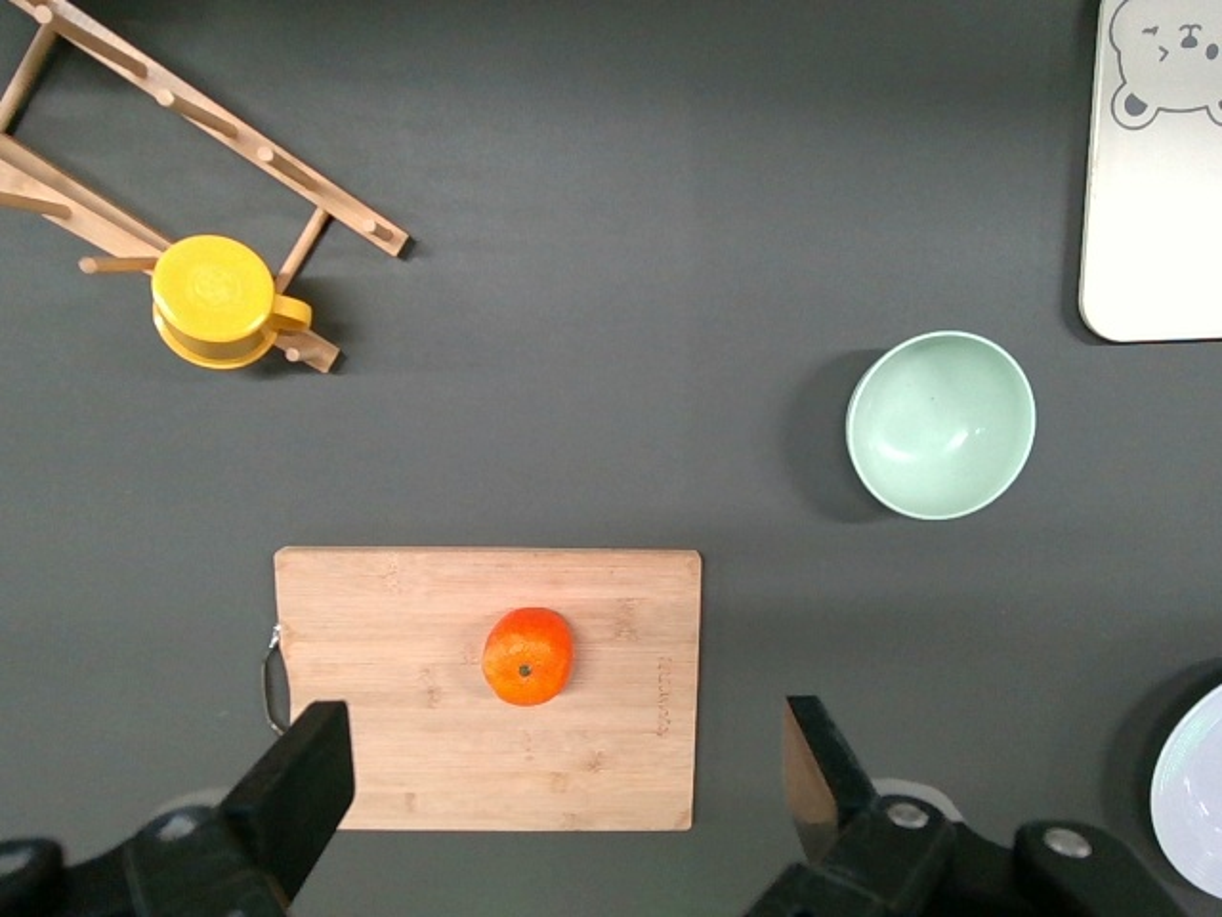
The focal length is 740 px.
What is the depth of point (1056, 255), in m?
0.56
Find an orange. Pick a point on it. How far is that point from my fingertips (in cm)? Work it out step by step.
Where the fingertips would meet: pixel (570, 746), depth ≈ 16.4 cm
Orange: pixel (526, 656), depth ≈ 53.0 cm
Ahead = object depth − fingertip depth = 53.0 − 16.4 = 36.6 cm
Right of the fingertips ≈ -5.5 cm
Down from the fingertips ≈ 7.3 cm
Total distance = √(ahead² + right² + down²) = √(36.6² + (-5.5)² + 7.3²) = 37.7 cm
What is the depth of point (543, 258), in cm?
55.1
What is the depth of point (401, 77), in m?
0.53
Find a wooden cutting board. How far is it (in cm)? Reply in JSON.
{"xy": [382, 633], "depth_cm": 58.6}
